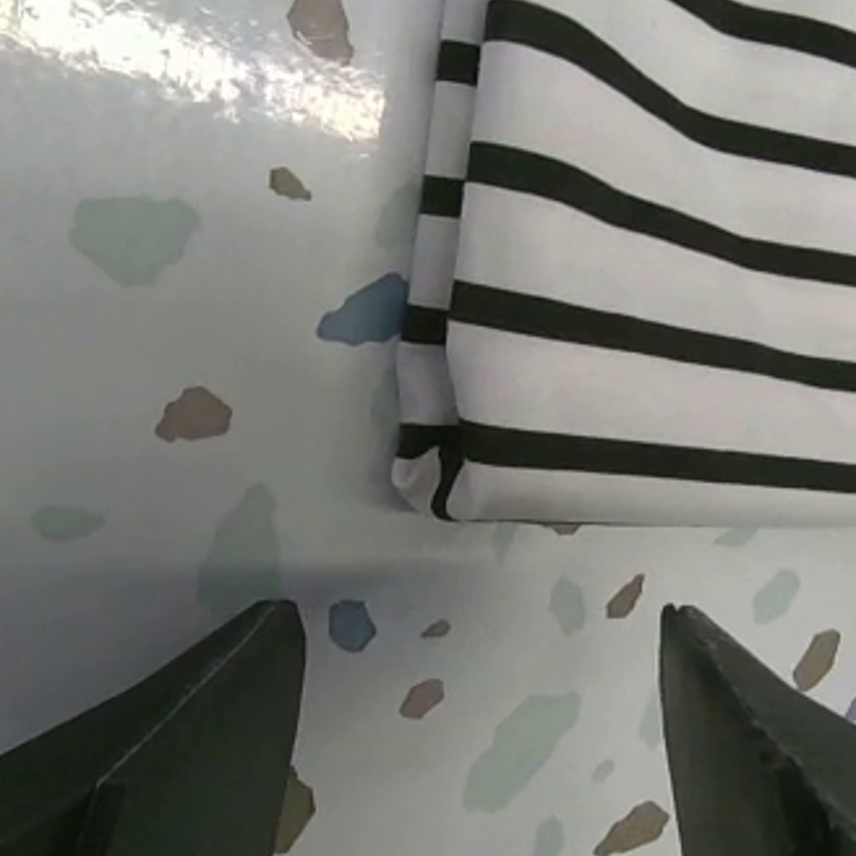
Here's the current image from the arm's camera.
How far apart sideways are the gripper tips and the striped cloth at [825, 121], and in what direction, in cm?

5.9 centimetres to the right.

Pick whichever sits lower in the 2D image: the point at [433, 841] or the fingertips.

The point at [433, 841].

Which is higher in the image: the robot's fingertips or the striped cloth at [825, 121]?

The striped cloth at [825, 121].

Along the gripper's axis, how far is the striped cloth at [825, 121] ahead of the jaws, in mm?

79 millimetres.

